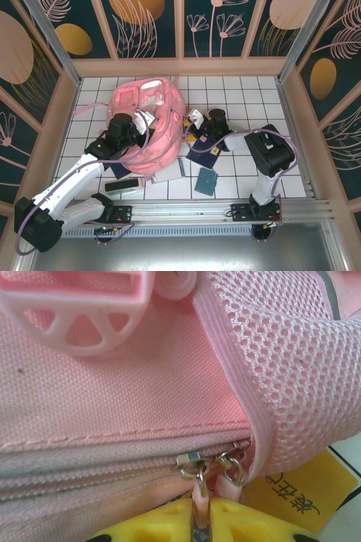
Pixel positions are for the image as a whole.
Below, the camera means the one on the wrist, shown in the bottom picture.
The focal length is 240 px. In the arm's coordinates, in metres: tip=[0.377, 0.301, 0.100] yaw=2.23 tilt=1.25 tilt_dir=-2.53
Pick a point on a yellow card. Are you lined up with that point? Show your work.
Yellow card: pixel (302, 502)
Where the gripper would land, going straight down: (202, 511)
Gap right in the image: about 0.086 m
Gap up in the image: about 0.043 m
Image right, in the arm's axes = (cos(yaw), sin(yaw)) = (cos(2.23), sin(2.23)) = (-0.612, 0.790)
Image up, in the arm's axes = (-sin(yaw), cos(yaw)) = (-0.790, -0.612)
Move = gap right * image right + gap up * image up = 0.086 * (-0.612, 0.790) + 0.043 * (-0.790, -0.612) = (-0.087, 0.042) m
Goal = tip + move = (0.377, 0.301) + (-0.087, 0.042) = (0.290, 0.343) m
Distance to move = sqrt((-0.087)^2 + 0.042^2) = 0.097 m
Lined up (within 0.02 m)? 0.097 >= 0.02, so no
